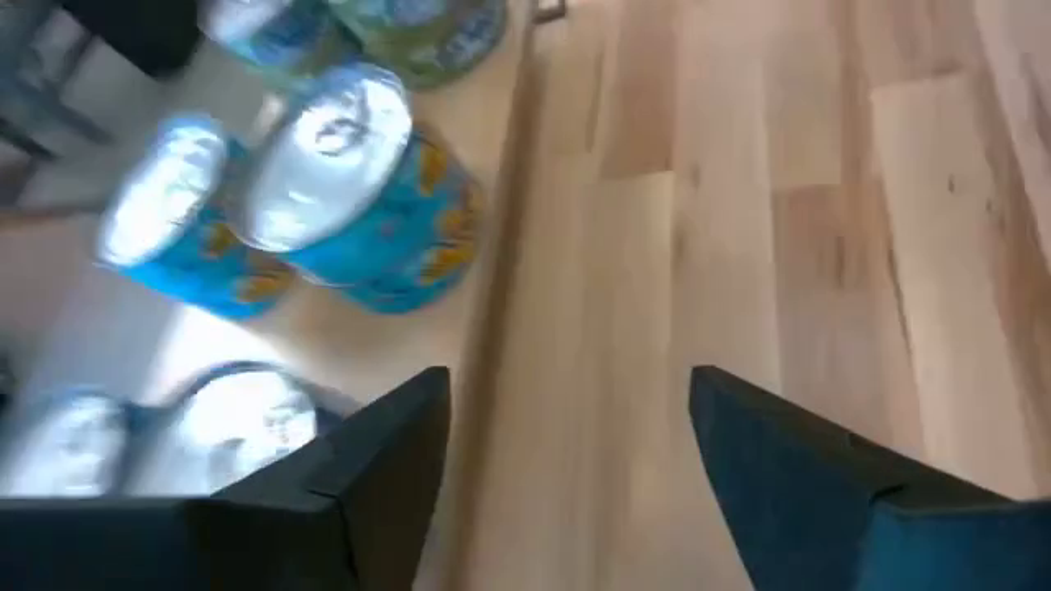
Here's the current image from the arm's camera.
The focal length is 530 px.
Input: open gripper how much for the blue-labelled albacore tuna tin at (358, 199)? Reply in plain English.
Output: I'd estimate 3.8 inches.
Input: What's the distance to the blue-labelled albacore tuna tin at (358, 199) from the camera position? Reply in plain English.
Output: 7.2 inches or so.
